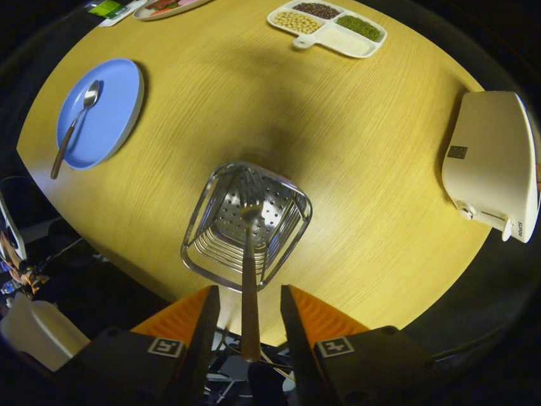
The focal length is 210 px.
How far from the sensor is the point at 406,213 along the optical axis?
0.761ft

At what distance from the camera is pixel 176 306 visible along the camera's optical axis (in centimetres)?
9.7

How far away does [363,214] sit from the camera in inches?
9.22

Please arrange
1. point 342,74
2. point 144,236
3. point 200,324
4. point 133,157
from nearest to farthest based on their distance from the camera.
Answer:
point 200,324
point 342,74
point 133,157
point 144,236

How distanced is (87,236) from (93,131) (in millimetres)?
216

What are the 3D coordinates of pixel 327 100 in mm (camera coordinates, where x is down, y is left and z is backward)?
(-137, -69, -210)

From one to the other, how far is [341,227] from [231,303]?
19.9cm

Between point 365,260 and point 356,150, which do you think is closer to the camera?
point 356,150

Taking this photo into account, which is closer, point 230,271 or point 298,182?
point 298,182

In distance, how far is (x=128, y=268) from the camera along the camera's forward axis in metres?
0.270

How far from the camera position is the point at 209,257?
24.6 centimetres

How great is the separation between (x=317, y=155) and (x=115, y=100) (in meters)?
0.302

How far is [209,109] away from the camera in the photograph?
216 mm

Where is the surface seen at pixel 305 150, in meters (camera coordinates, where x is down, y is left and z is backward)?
(-0.067, -0.040, -0.222)

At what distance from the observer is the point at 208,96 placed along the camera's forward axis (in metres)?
0.212

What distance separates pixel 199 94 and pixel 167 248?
236mm

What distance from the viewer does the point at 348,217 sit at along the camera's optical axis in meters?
0.235

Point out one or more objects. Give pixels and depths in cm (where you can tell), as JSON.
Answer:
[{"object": "wire cutlery holder", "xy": [223, 251]}, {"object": "white kitchen appliance", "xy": [490, 157]}, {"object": "blue plate", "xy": [110, 115], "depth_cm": 21.2}, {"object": "spoon", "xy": [74, 125]}]
